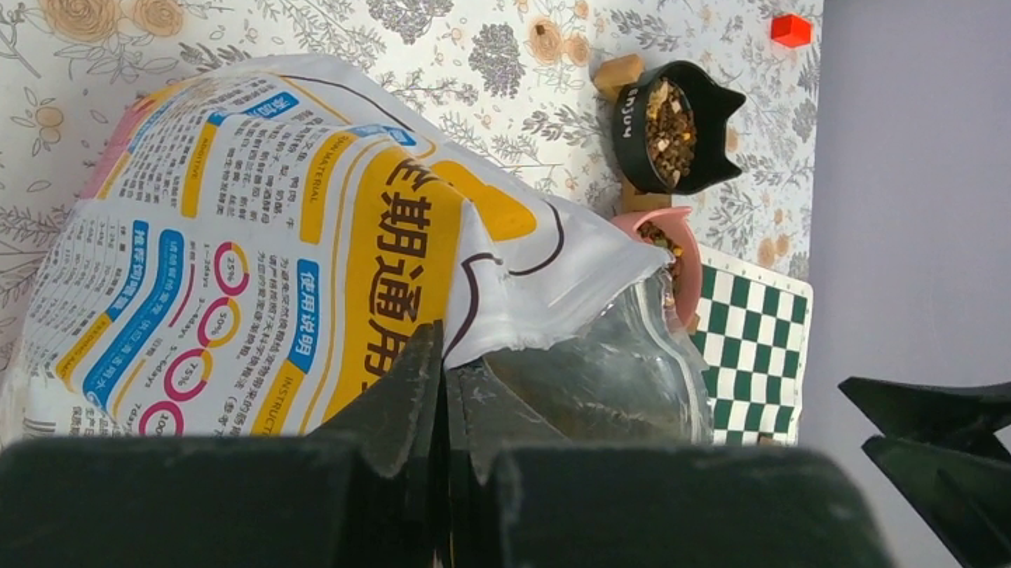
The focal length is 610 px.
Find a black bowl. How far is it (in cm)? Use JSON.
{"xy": [714, 100], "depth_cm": 59.6}
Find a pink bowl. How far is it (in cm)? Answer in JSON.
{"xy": [669, 219], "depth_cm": 57.1}
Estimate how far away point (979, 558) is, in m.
0.32
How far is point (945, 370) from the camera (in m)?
0.72
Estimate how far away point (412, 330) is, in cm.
14.7
